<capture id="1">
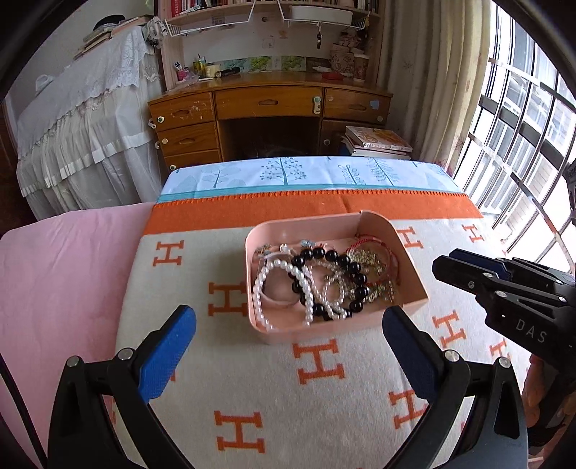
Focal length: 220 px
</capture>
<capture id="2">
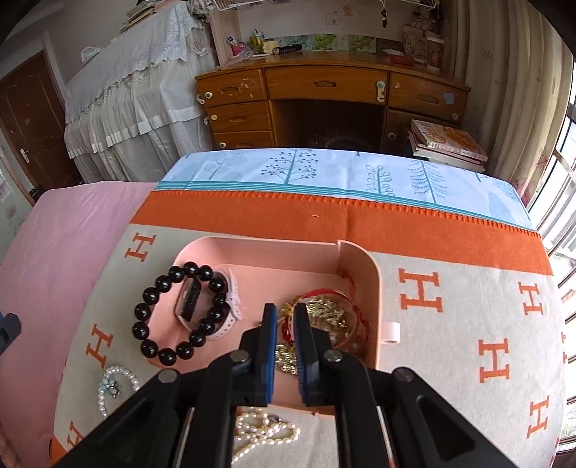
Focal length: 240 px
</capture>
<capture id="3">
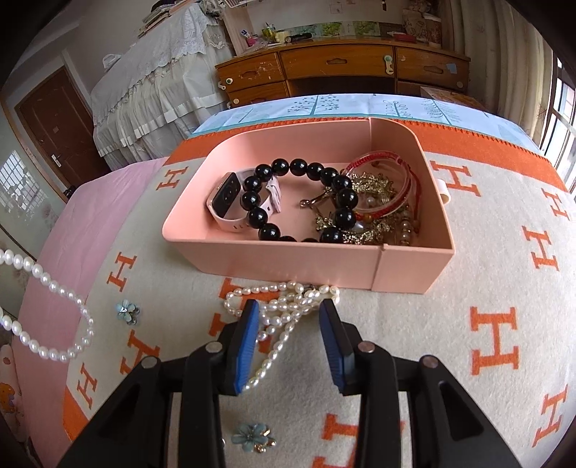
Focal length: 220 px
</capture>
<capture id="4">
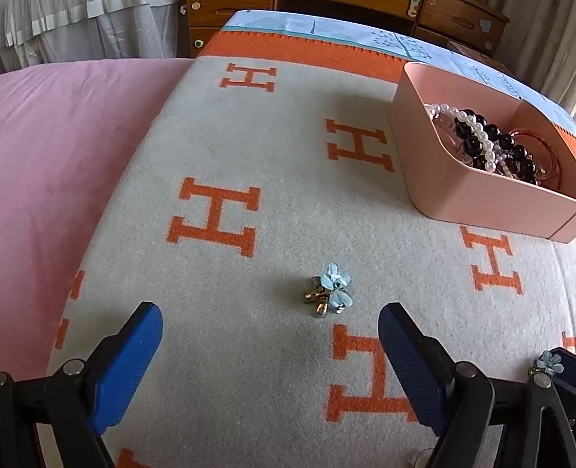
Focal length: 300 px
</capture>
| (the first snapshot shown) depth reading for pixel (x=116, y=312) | 34.2 centimeters |
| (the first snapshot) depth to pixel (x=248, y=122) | 119.7 centimeters |
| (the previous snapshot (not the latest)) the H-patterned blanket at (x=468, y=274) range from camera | 11.3 centimeters |
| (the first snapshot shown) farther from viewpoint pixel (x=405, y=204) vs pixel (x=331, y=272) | pixel (x=405, y=204) |
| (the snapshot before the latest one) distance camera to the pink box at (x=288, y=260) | 11.5 centimeters |
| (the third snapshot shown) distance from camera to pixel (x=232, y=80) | 83.8 centimeters |
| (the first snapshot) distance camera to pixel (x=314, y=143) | 108.1 centimeters |
